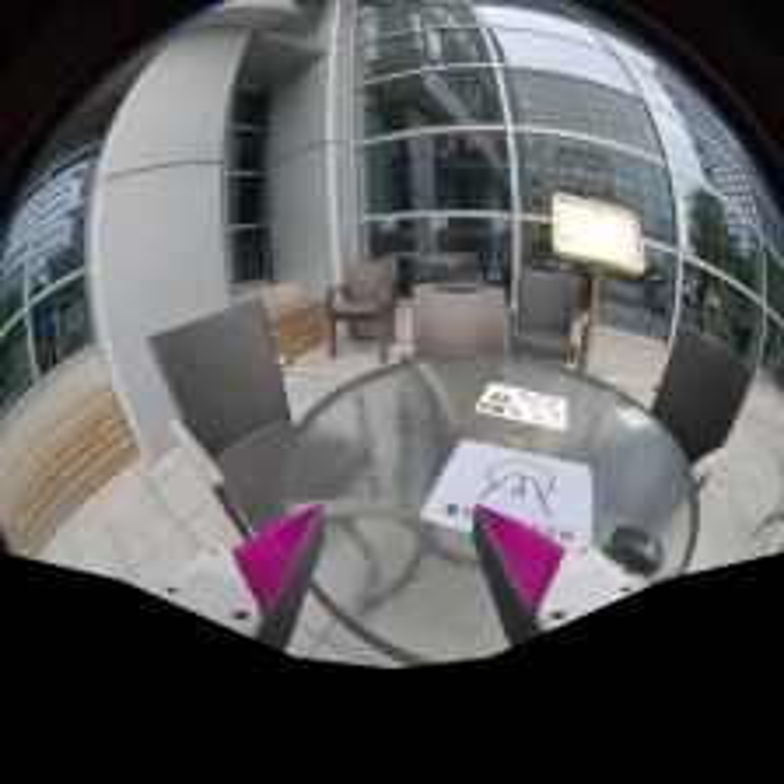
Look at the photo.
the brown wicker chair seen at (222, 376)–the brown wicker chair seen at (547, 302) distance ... 251 centimeters.
